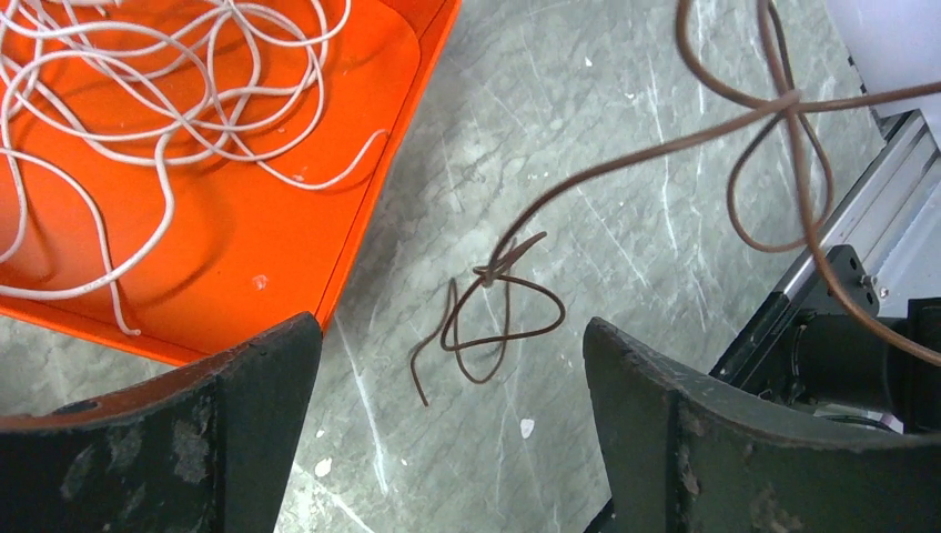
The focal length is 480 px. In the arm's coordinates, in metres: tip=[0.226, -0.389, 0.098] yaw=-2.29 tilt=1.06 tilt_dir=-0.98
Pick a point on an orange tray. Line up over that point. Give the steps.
Orange tray: pixel (250, 261)
Going straight down, the gripper lands at: (378, 324)
Gap right in the picture ~ -0.059 m
Gap up in the picture ~ 0.026 m
Picture right, in the arm's axes = (cos(yaw), sin(yaw)) = (cos(-2.29), sin(-2.29)) = (-0.659, -0.752)
Picture up, in the arm's axes = (-sin(yaw), cos(yaw)) = (0.752, -0.659)
Move = gap right * picture right + gap up * picture up = -0.059 * (-0.659, -0.752) + 0.026 * (0.752, -0.659) = (0.058, 0.027) m
Goal = tip + move = (0.226, -0.389) + (0.058, 0.027) = (0.284, -0.362) m
Distance to move = sqrt(0.058**2 + 0.027**2) = 0.064 m
Lined up before the move (within 0.02 m)? 0.064 >= 0.02, so no
